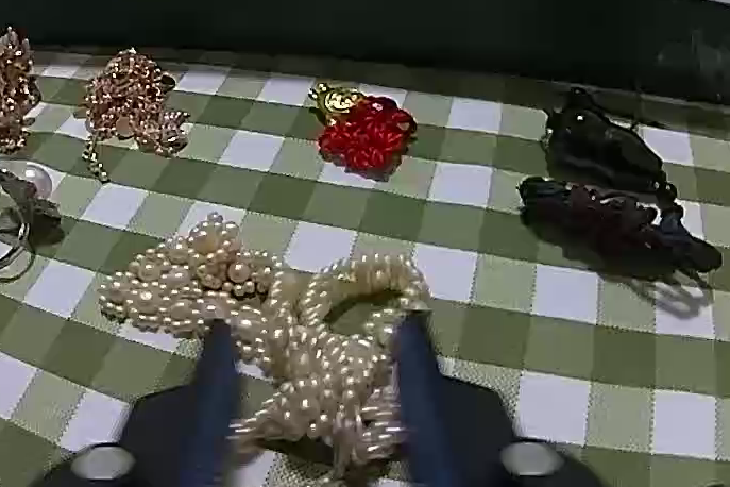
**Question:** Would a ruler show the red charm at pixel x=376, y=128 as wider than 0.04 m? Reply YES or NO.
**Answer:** NO.

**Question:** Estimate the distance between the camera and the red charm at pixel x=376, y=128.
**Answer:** 0.169 m.

